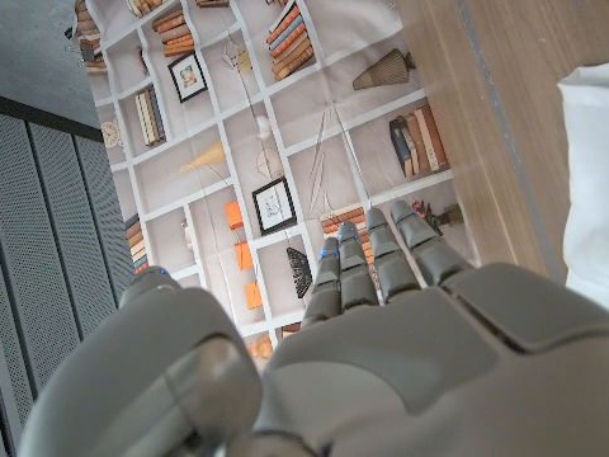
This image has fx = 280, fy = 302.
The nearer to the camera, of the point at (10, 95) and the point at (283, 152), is the point at (283, 152).
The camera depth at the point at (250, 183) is 71 cm.
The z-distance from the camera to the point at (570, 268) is 25 cm.
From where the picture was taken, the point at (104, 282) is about 143 cm away.
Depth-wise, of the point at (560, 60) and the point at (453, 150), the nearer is the point at (560, 60).
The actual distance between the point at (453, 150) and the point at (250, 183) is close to 46 cm.
